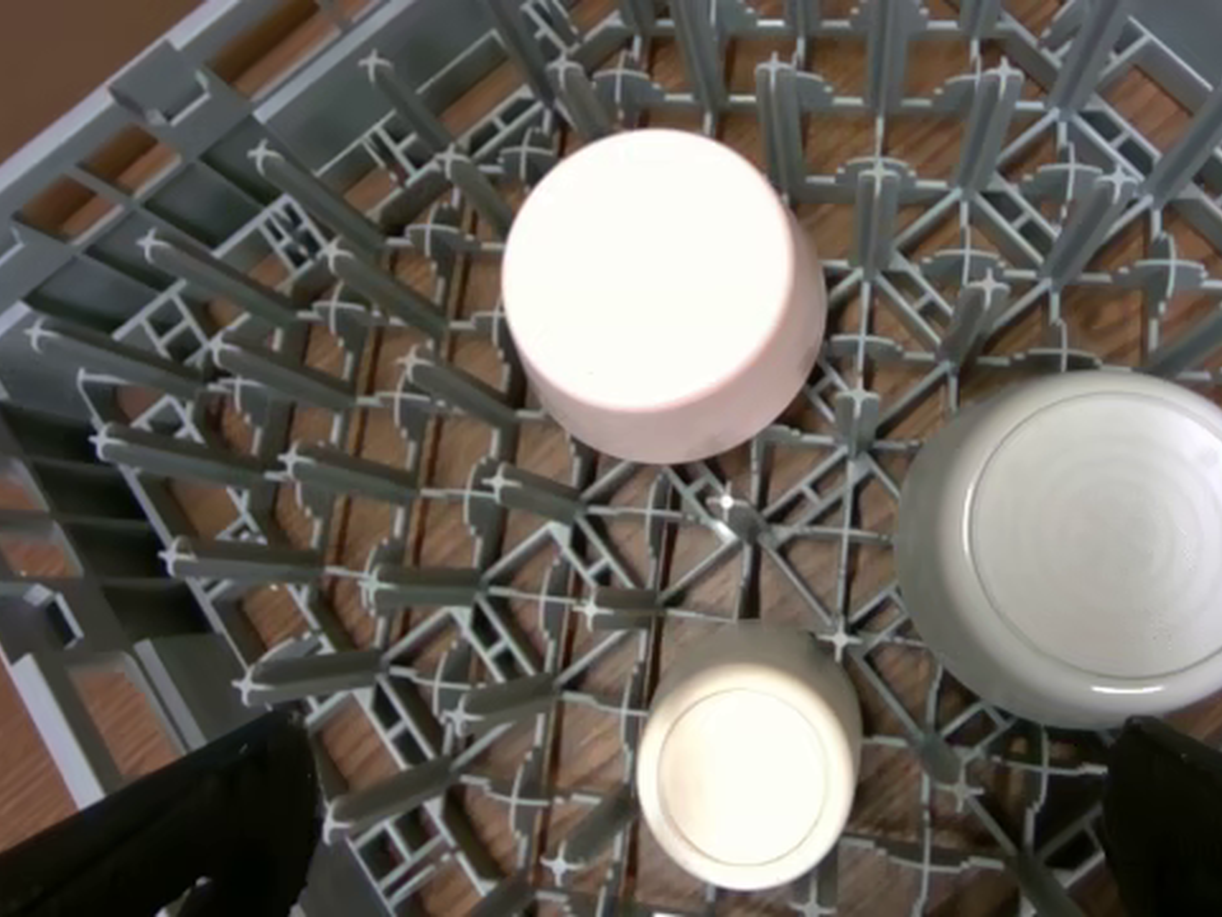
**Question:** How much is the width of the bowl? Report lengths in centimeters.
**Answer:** 9.9 cm

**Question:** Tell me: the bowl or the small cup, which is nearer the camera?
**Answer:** The small cup

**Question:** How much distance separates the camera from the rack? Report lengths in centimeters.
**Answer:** 35.5 cm

